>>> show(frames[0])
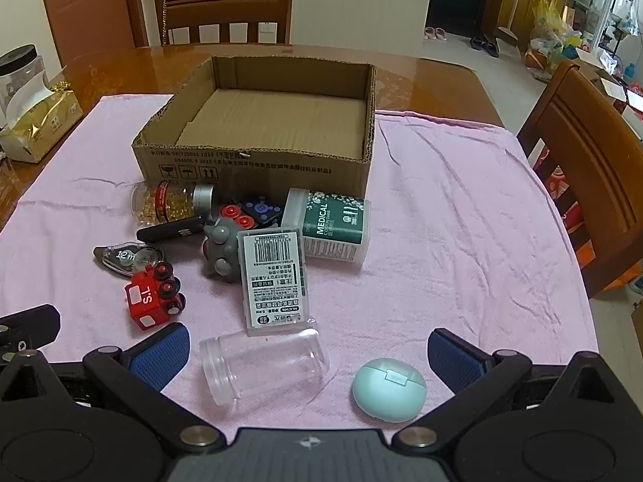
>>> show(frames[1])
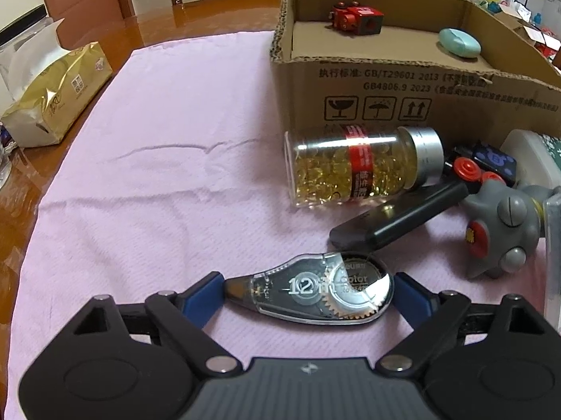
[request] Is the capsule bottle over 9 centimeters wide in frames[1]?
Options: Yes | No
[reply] No
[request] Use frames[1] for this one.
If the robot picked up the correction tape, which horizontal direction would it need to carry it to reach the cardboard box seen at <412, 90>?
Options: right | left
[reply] right
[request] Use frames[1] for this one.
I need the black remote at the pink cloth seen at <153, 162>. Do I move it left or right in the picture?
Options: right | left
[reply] left
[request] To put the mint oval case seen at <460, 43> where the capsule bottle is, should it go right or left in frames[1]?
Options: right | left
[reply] left
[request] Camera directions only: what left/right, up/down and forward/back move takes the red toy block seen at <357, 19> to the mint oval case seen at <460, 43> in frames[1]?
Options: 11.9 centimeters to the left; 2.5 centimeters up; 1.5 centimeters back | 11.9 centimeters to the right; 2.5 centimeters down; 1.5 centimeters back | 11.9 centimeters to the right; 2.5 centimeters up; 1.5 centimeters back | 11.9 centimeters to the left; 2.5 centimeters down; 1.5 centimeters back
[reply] 11.9 centimeters to the right; 2.5 centimeters down; 1.5 centimeters back
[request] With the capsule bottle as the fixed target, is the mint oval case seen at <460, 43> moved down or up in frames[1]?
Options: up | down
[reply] down
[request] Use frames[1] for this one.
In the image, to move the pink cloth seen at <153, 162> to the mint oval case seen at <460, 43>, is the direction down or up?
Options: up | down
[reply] up
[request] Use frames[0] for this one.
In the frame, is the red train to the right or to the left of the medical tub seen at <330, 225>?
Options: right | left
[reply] left
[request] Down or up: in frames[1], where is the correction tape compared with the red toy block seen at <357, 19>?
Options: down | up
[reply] down
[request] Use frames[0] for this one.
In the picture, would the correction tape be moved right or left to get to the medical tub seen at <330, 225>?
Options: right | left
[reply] right
